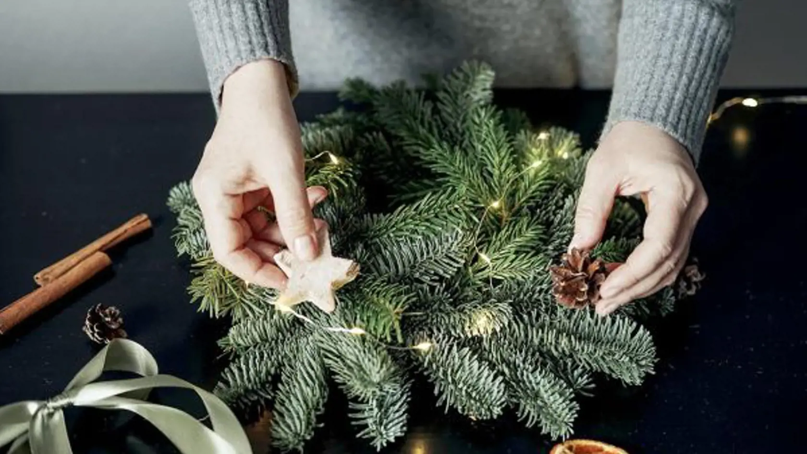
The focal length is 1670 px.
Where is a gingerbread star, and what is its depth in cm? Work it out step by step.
Pixel: (315, 276)
Edge pixels: (275, 302), (352, 261)
Size in pixels = √((352 - 275)² + (302 - 261)²) = 87 px
Actual size ≈ 5.9 cm
Depth = focal length · actual size / size in pixels = 1670 · 5.9 / 87 = 113.3 cm
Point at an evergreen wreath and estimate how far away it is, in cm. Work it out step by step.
Pixel: (430, 272)
Edge pixels: (200, 309), (640, 228)
Size in pixels = √((640 - 200)² + (309 - 228)²) = 447 px
Actual size ≈ 31.1 cm
Depth = focal length · actual size / size in pixels = 1670 · 31.1 / 447 = 116.2 cm
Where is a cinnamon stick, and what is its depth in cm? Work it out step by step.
Pixel: (93, 248)
Edge pixels: (35, 280), (148, 218)
Size in pixels = √((148 - 35)² + (280 - 218)²) = 129 px
Actual size ≈ 9.8 cm
Depth = focal length · actual size / size in pixels = 1670 · 9.8 / 129 = 126.9 cm
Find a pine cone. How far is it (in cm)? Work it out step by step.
Pixel: (578, 279)
Edge pixels: (563, 304), (590, 258)
Size in pixels = √((590 - 563)² + (304 - 258)²) = 53 px
Actual size ≈ 3.6 cm
Depth = focal length · actual size / size in pixels = 1670 · 3.6 / 53 = 113.4 cm
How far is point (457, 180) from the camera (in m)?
1.19
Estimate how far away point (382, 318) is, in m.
1.11
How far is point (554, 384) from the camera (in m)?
1.12
